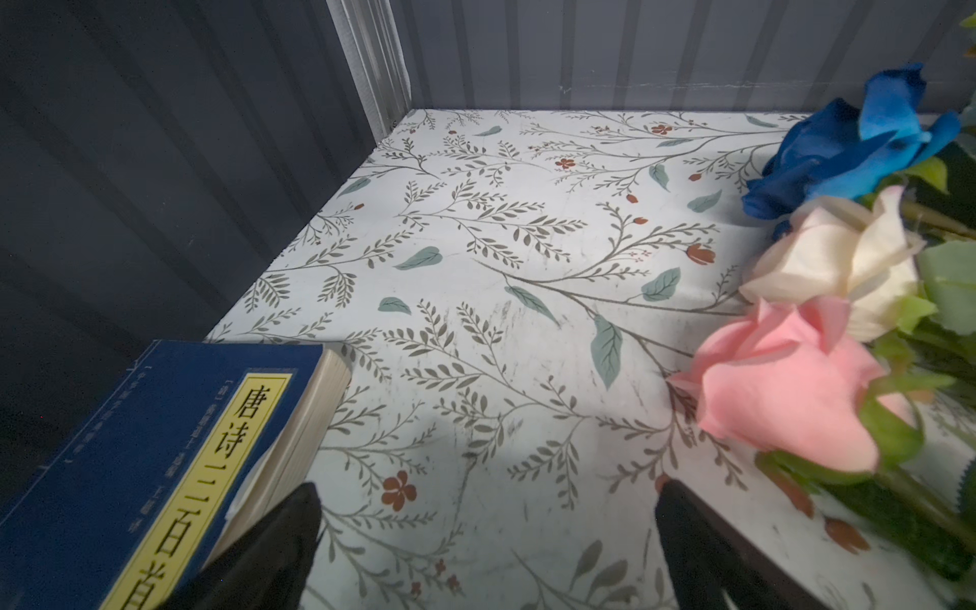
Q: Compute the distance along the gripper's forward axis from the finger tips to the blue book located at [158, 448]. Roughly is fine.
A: ~5 centimeters
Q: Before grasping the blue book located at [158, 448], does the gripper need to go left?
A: yes
